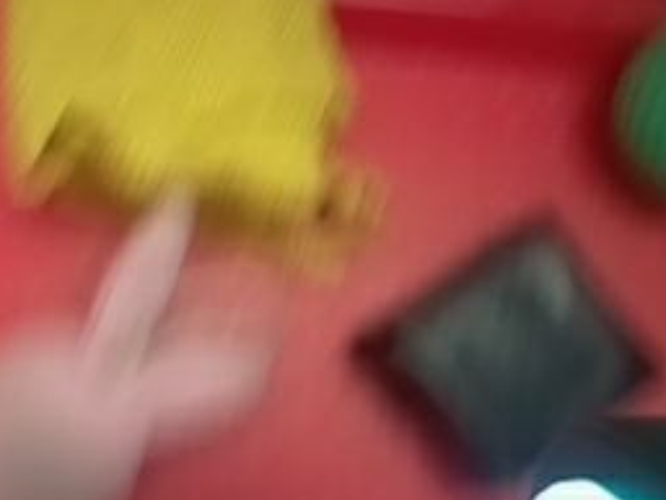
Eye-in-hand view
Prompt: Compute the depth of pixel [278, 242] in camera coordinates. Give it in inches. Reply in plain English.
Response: Seen from the camera, pixel [278, 242] lies at a depth of 7.1 inches.

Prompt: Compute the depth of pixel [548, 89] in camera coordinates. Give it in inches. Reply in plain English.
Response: Seen from the camera, pixel [548, 89] lies at a depth of 8.3 inches.

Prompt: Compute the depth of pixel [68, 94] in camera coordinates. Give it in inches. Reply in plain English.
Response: Seen from the camera, pixel [68, 94] lies at a depth of 6.1 inches.

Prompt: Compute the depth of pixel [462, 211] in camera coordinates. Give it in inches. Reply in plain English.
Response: Seen from the camera, pixel [462, 211] lies at a depth of 7.9 inches.

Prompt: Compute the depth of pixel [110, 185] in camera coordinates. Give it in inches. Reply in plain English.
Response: Seen from the camera, pixel [110, 185] lies at a depth of 6.3 inches.

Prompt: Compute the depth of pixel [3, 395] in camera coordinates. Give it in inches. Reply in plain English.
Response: Seen from the camera, pixel [3, 395] lies at a depth of 5.6 inches.

